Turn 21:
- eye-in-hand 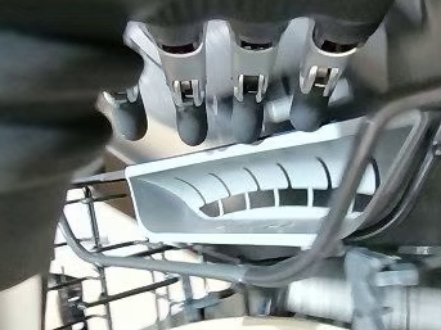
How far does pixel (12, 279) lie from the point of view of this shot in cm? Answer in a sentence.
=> From the viewpoint of this photo, pixel (12, 279) is 6.2 cm away.
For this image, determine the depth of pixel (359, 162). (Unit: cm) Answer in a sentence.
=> The scene depth at pixel (359, 162) is 13.1 cm.
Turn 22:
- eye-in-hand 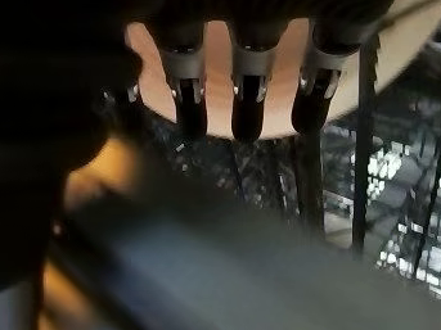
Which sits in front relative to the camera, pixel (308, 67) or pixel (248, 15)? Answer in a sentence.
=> Of pixel (308, 67) and pixel (248, 15), the camera is closer to pixel (248, 15).
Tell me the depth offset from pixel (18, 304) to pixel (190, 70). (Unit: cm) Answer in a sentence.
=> The additional distance from the camera to pixel (190, 70), beyond pixel (18, 304), is 8.9 cm.
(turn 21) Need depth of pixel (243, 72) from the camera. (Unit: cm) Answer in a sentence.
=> From the lens, pixel (243, 72) is about 15.2 cm away.
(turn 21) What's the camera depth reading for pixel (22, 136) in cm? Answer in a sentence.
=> Pixel (22, 136) appears at a camera distance of 5.5 cm.
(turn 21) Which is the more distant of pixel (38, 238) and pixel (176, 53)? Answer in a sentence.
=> Ranking pixel (38, 238) and pixel (176, 53) by depth, the farther comes out as pixel (176, 53).
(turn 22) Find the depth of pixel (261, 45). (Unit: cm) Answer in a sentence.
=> Along the camera's viewing axis, pixel (261, 45) is 13.7 cm out.
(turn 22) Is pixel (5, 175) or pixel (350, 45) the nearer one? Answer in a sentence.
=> Of the two, pixel (5, 175) and pixel (350, 45), the one nearest the camera is pixel (5, 175).
